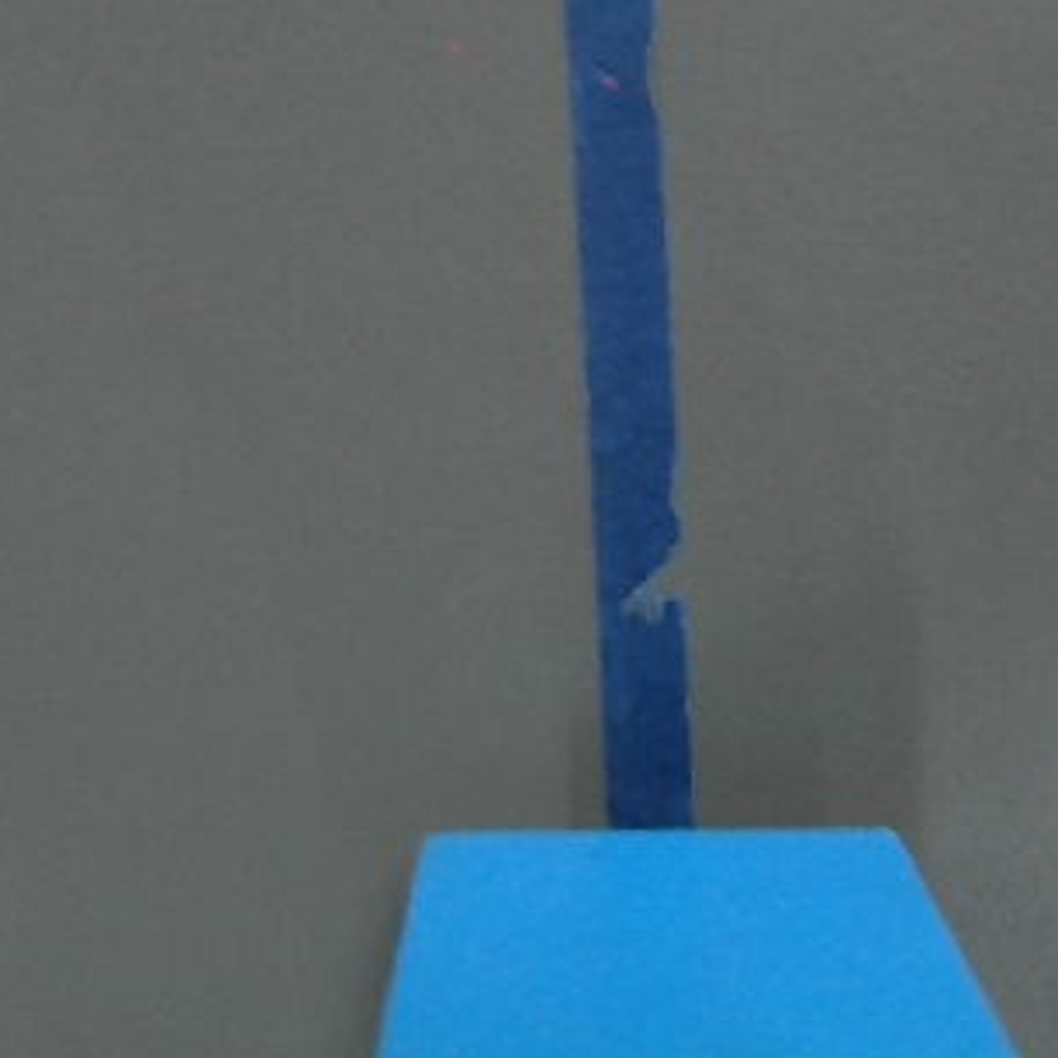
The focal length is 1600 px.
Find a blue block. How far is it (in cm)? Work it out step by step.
Pixel: (630, 994)
Endpoints: (392, 994), (980, 994)
Size in pixels = 980 - 392 = 588 px
True size: about 4.8 cm
Depth = focal length * true size / size in pixels = 1600 * 4.8 / 588 = 13.1 cm
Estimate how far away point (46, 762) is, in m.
0.187
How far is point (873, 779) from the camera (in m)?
0.181
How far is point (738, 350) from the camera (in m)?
0.179
